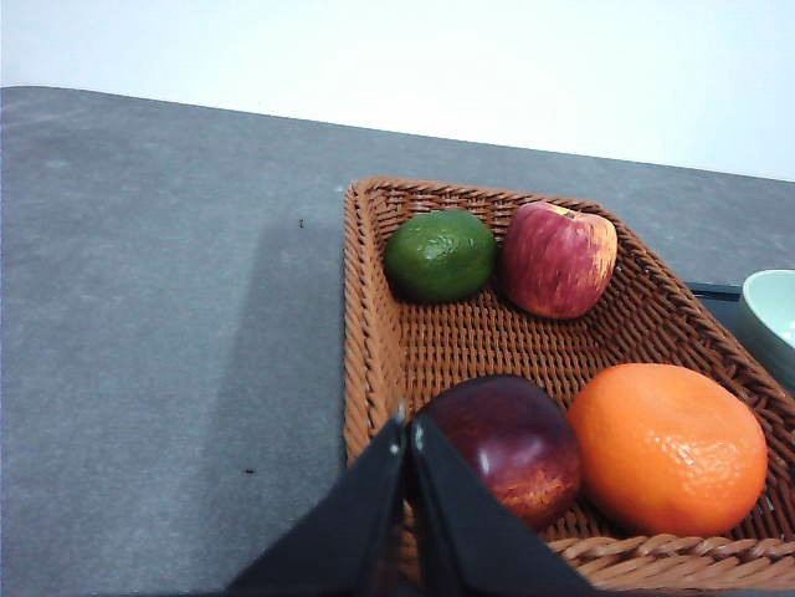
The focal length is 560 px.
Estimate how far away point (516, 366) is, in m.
0.329
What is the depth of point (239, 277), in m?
0.380
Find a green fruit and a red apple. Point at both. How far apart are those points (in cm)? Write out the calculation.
Green fruit: at (440, 255), depth ~ 33.7 cm
Red apple: at (559, 249), depth ~ 33.5 cm
Difference in the image plane ~ 7.1 cm
Depth difference = 33.7 - 33.5 = 0.2 cm
Distance = sqrt(difference in the image plane**2 + depth difference**2) = sqrt(7.1**2 + 0.2**2) = 7.1 cm
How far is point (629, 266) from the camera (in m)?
0.368
